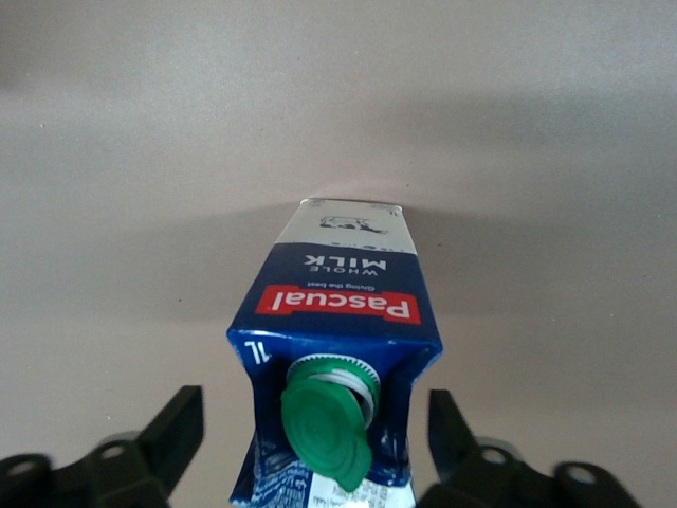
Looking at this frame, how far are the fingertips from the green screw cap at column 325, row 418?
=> 4.9 cm
